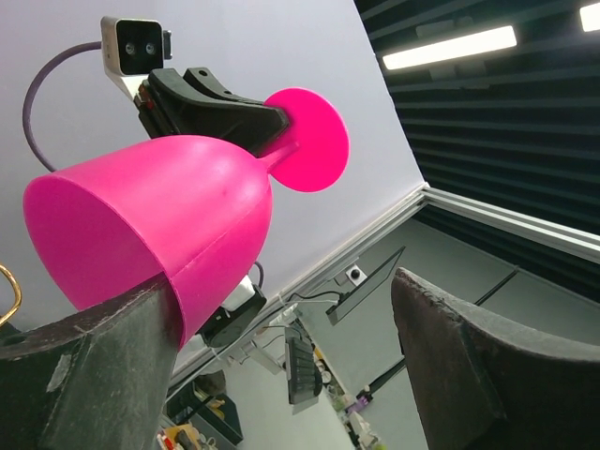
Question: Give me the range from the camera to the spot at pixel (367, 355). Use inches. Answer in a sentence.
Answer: From where the picture was taken, the spot at pixel (367, 355) is about 125 in away.

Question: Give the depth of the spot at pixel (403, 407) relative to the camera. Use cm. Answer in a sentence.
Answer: The spot at pixel (403, 407) lies at roughly 271 cm from the camera.

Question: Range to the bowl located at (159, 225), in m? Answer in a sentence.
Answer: The range from the camera to the bowl located at (159, 225) is 0.12 m.

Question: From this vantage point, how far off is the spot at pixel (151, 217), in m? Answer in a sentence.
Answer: Seen from the camera, the spot at pixel (151, 217) lies at a depth of 0.12 m.

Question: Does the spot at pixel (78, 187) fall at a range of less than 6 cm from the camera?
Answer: no

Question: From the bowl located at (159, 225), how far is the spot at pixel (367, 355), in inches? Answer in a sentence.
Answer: The distance of the bowl located at (159, 225) from the spot at pixel (367, 355) is about 131 in.

